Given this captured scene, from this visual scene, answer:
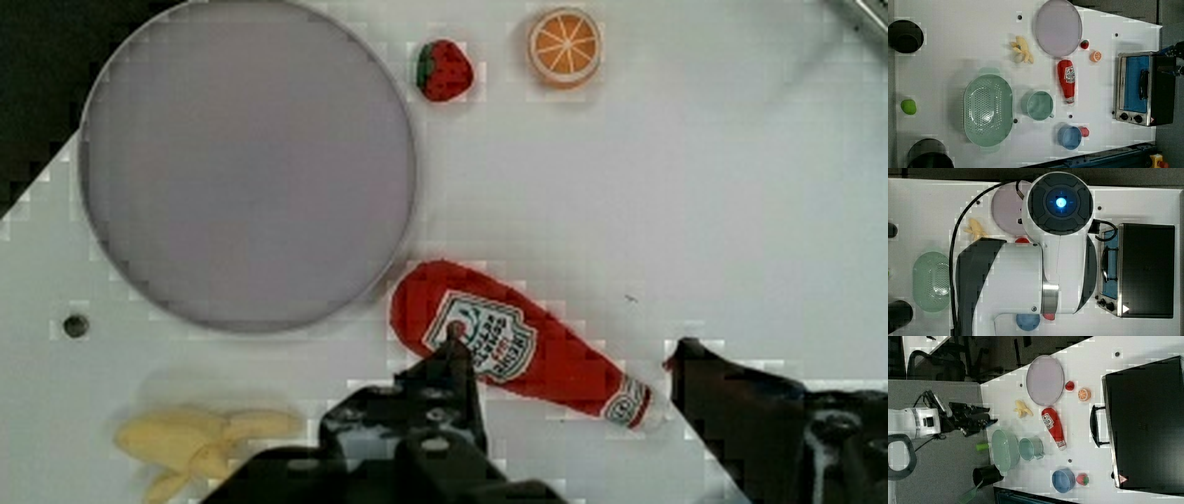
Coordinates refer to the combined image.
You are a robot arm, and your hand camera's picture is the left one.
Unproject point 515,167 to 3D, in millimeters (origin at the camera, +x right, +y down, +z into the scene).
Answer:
(53, -64, 576)

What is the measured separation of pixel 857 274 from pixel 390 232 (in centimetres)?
35.8

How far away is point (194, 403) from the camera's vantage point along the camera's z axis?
22.05 inches

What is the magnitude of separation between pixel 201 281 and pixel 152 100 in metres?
0.13

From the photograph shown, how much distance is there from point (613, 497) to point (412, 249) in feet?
0.78

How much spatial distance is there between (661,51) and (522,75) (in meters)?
0.11

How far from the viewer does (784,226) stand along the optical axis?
0.59m

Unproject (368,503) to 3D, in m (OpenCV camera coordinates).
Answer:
(-0.010, 0.034, 0.105)

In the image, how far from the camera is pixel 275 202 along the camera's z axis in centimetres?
55.8

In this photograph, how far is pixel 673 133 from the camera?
1.919ft

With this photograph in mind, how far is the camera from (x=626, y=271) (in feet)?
1.91

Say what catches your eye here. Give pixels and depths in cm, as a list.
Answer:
- Ketchup (519, 345): 53.3 cm

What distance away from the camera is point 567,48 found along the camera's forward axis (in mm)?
568

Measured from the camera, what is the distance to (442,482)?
0.322 feet

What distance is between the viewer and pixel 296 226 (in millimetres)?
560
